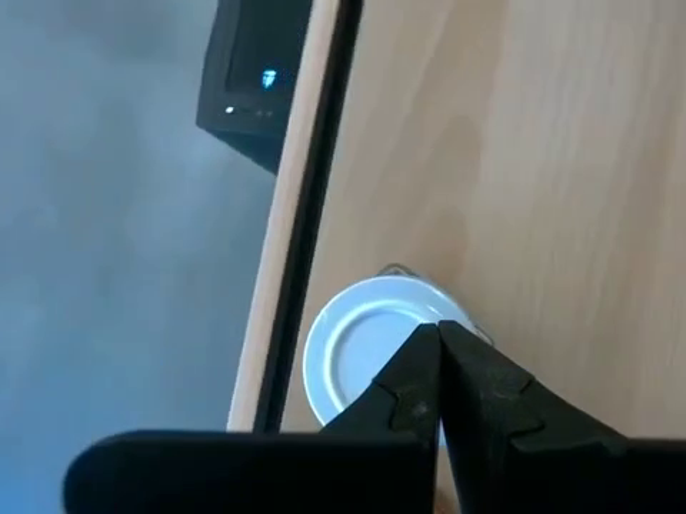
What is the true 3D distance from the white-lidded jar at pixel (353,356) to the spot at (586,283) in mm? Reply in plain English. About 122 mm apart.
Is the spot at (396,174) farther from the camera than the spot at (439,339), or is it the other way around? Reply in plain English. That's the spot at (396,174).
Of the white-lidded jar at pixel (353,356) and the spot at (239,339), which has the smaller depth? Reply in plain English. The white-lidded jar at pixel (353,356) is nearer the lens.
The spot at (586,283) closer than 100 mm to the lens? no
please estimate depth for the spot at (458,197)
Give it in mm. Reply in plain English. Maybe 213 mm.
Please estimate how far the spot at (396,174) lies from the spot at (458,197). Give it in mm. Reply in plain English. ~31 mm
